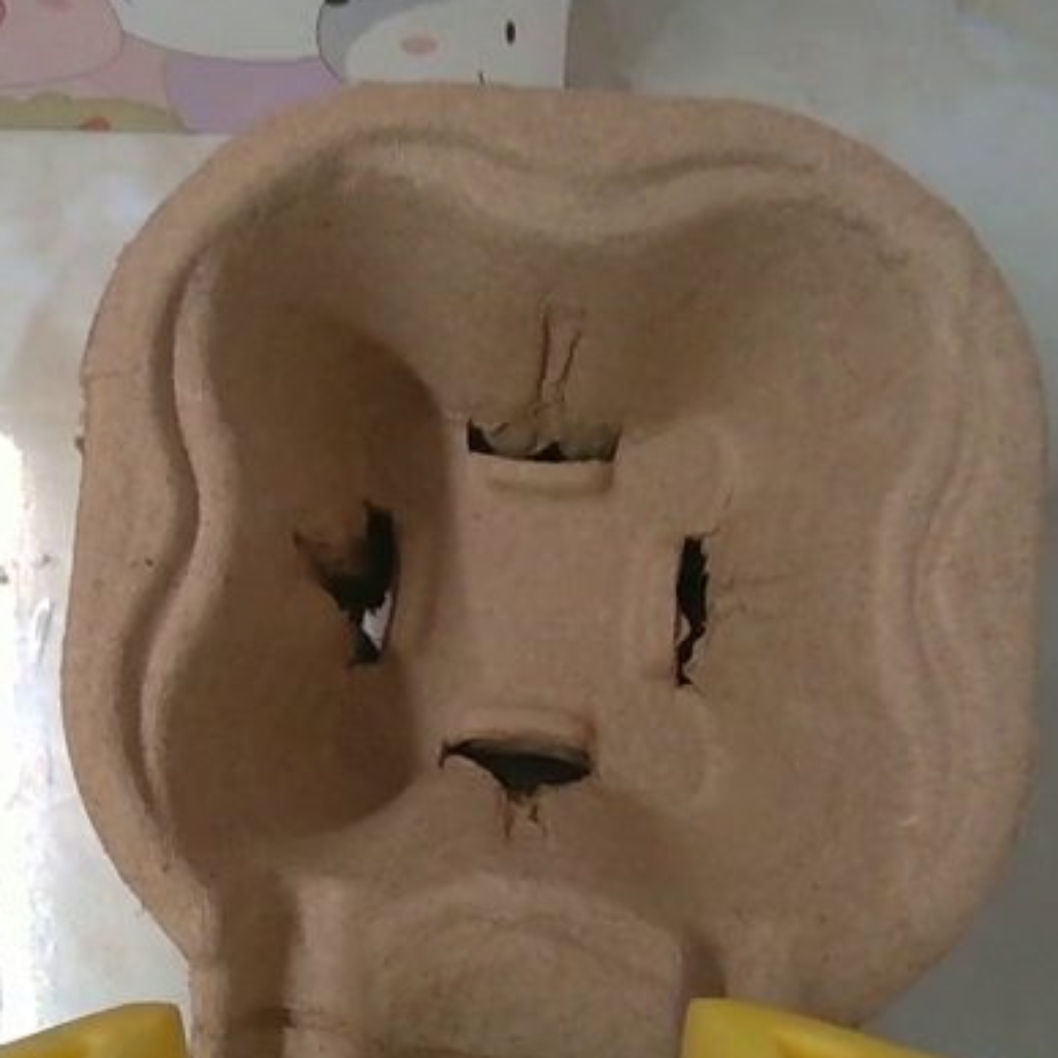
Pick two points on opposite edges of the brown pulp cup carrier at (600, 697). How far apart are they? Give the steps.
Physical size ≈ 10.3 cm
Edge pixels: (68, 677), (1032, 714)
Apparent size = √((1032 - 68)² + (714 - 677)²) = 965 px
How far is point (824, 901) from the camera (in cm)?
12.1
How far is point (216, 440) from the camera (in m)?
0.119
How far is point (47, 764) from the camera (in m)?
0.199
